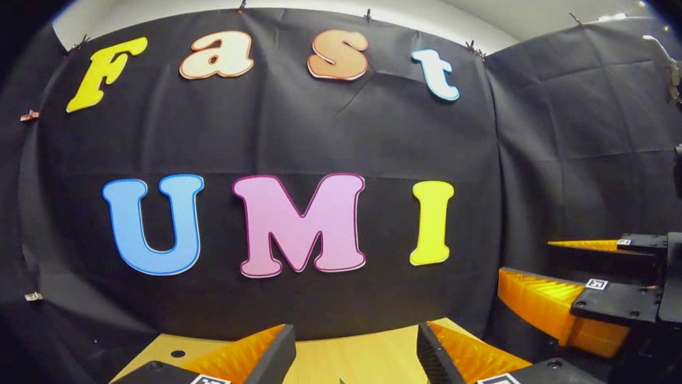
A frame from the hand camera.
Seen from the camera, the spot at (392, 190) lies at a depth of 77.1 centimeters.
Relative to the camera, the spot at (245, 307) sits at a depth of 64.8 centimeters.
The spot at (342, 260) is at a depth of 71.2 centimeters.
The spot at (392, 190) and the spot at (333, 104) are 35.3 centimeters apart.
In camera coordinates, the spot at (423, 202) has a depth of 78.7 centimeters.
